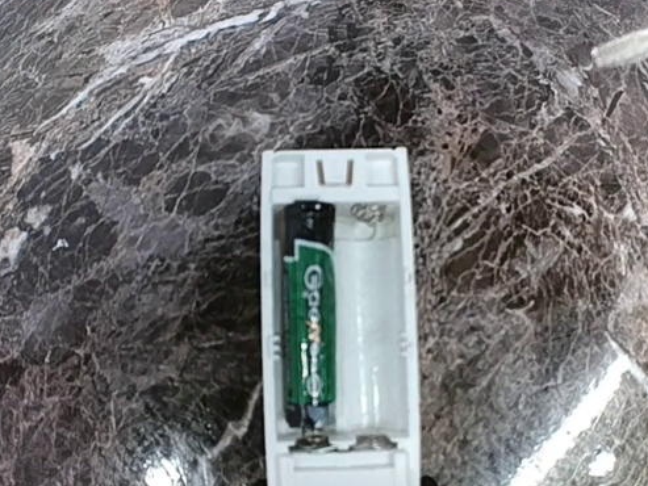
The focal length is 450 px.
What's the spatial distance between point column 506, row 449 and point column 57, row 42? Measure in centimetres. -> 22 centimetres
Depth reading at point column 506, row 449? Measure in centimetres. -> 10 centimetres
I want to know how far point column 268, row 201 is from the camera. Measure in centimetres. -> 9 centimetres
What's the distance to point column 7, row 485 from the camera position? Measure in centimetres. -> 10 centimetres
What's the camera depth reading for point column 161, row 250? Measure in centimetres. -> 12 centimetres
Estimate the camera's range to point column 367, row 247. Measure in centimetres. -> 9 centimetres
